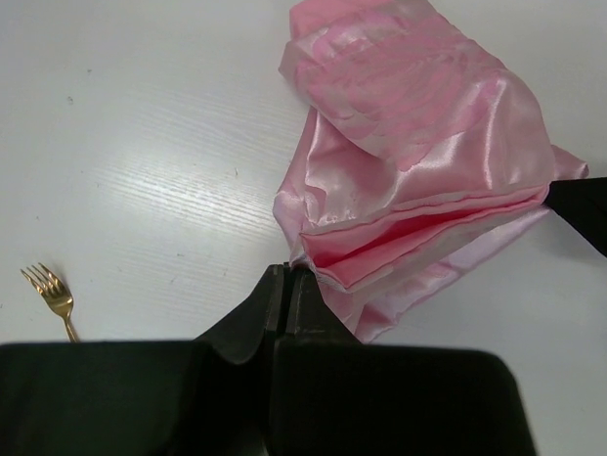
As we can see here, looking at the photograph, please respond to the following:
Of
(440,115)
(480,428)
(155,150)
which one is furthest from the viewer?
(155,150)

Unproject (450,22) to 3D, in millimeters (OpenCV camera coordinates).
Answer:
(139, -194, 364)

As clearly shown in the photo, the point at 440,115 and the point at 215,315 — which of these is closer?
the point at 440,115

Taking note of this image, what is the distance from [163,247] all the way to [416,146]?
0.252 meters

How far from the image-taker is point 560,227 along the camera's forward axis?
376 mm

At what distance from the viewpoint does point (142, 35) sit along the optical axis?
0.360m

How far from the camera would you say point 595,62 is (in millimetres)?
370

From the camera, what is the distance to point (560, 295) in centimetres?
37.9

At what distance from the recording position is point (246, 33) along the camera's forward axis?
36.1 centimetres

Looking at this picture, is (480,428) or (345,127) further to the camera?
(345,127)

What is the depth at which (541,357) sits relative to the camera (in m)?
0.380

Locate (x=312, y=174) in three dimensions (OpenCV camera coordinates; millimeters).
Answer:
(8, -50, 362)

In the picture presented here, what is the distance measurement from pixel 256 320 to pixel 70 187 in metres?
0.349

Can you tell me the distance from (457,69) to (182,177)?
274 mm

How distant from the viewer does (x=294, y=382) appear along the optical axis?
0.103 ft

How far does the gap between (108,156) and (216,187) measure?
10.6 cm

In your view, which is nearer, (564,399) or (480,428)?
(480,428)

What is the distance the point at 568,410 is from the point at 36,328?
0.535 meters

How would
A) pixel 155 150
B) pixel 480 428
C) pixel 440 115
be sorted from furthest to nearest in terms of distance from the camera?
1. pixel 155 150
2. pixel 440 115
3. pixel 480 428

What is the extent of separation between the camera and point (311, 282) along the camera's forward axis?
0.127 metres

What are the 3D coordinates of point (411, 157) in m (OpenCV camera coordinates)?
(0.094, -0.062, 0.337)

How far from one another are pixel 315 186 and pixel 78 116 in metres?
0.233

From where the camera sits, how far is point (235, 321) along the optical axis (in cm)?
9.2
